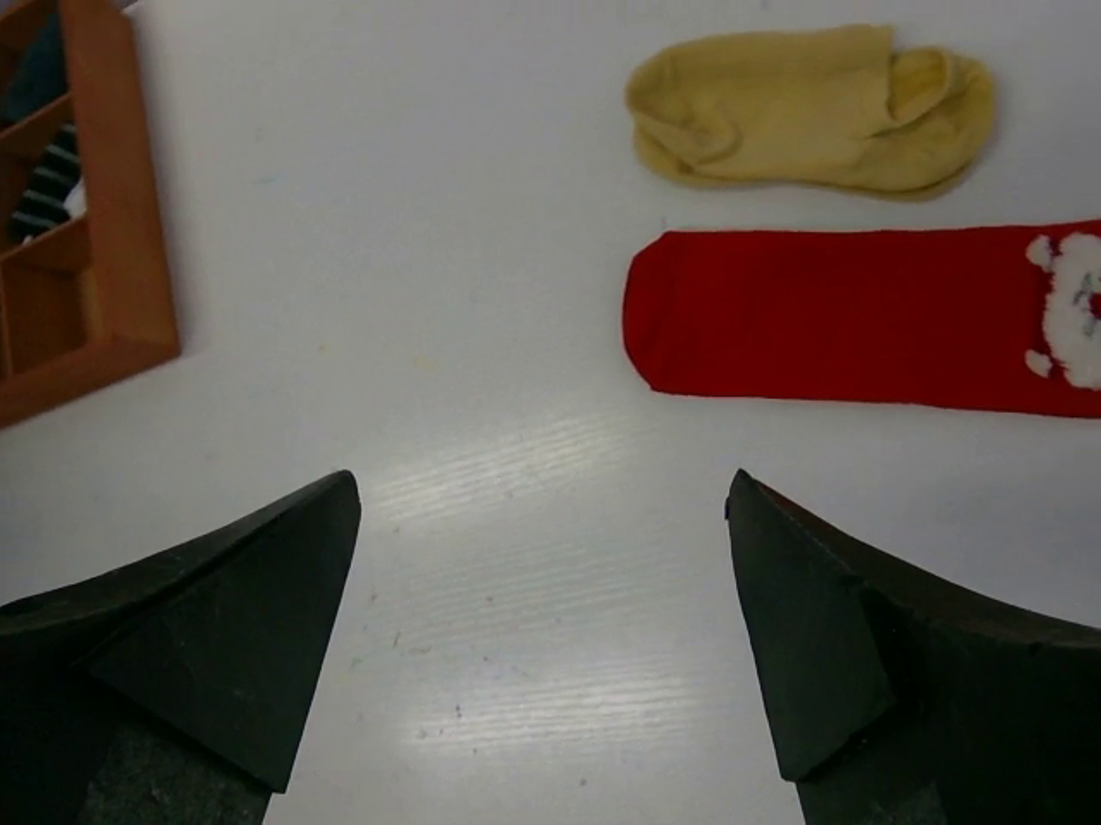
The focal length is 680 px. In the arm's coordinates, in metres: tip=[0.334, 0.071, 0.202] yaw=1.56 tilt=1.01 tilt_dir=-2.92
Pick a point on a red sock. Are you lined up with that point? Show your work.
Red sock: at (965, 318)
Spot straight below the gripper: (696, 481)
Error right in the image: about 0.118 m
Error up in the image: about 0.070 m
Image right, in the arm's axes = (cos(yaw), sin(yaw)) = (cos(1.56), sin(1.56)) = (0.011, 1.000)
Image up, in the arm's axes = (-sin(yaw), cos(yaw)) = (-1.000, 0.011)
Move = error right * image right + error up * image up = 0.118 * (0.011, 1.000) + 0.070 * (-1.000, 0.011) = (-0.069, 0.119) m
Goal = tip + move = (0.334, 0.071) + (-0.069, 0.119) = (0.265, 0.190) m
Length of the move = sqrt((-0.069)^2 + 0.119^2) = 0.138 m
Lined up (within 0.02 m)? 0.138 >= 0.02, so no
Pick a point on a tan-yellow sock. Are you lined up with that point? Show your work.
Tan-yellow sock: at (809, 107)
Spot straight below the gripper: (696, 481)
Error right in the image: about 0.059 m
Error up in the image: about 0.173 m
Image right, in the arm's axes = (cos(yaw), sin(yaw)) = (cos(1.56), sin(1.56)) = (0.011, 1.000)
Image up, in the arm's axes = (-sin(yaw), cos(yaw)) = (-1.000, 0.011)
Move = error right * image right + error up * image up = 0.059 * (0.011, 1.000) + 0.173 * (-1.000, 0.011) = (-0.172, 0.061) m
Goal = tip + move = (0.334, 0.071) + (-0.172, 0.061) = (0.162, 0.132) m
Length of the move = sqrt((-0.172)^2 + 0.061^2) = 0.182 m
Lined up (within 0.02 m)? 0.182 >= 0.02, so no
